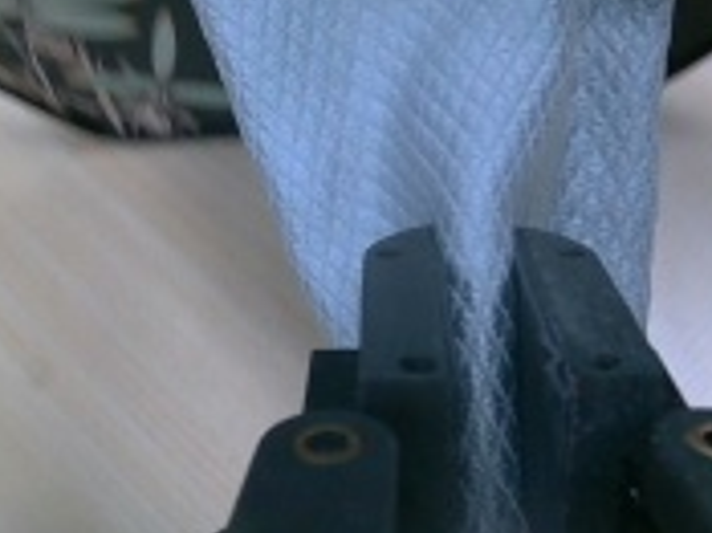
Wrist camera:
Check if pixel (2,6) is closer to camera than pixel (2,209). Yes or no?
Yes.
closer to camera: pixel (87,461) or pixel (343,91)? Reply in plain English.
Of pixel (87,461) and pixel (343,91), the one in front from the camera's view is pixel (343,91).
Estimate how far from the lens pixel (347,490) is. Reply in plain English.
The range from the camera to pixel (347,490) is 0.064 m.
Tell me the distance from the viewpoint to pixel (250,201). Reply in plain English.
The camera sees pixel (250,201) at a depth of 0.197 m.
